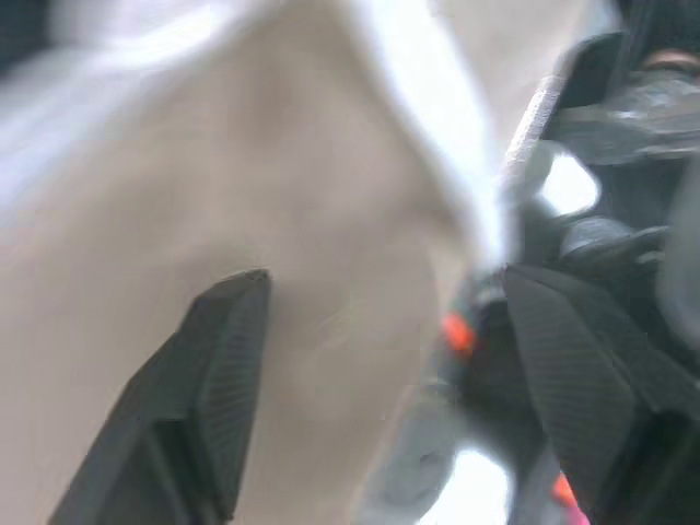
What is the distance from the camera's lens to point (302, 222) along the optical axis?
11.2 centimetres

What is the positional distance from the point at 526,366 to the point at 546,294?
1.8 centimetres

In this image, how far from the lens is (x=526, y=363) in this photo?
9.0cm

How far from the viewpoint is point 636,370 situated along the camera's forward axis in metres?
0.062

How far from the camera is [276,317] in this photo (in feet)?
0.337

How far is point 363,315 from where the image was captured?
10.9 centimetres

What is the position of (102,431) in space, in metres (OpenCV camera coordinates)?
(-0.035, 0.023, 0.060)

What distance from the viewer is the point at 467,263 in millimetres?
121

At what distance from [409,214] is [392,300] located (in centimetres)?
2.5

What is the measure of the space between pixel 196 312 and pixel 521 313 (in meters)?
0.065

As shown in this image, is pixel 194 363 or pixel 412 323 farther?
pixel 412 323

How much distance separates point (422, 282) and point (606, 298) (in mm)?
47

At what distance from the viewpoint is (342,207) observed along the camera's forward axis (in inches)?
4.57

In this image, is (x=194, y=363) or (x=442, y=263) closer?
(x=194, y=363)

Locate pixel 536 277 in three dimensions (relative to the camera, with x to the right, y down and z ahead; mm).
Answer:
(37, 3, 88)

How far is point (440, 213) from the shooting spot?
0.122m

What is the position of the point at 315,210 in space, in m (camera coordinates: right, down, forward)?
(-0.010, -0.014, 0.114)

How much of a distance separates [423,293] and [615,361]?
5.4cm

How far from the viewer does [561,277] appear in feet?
0.275
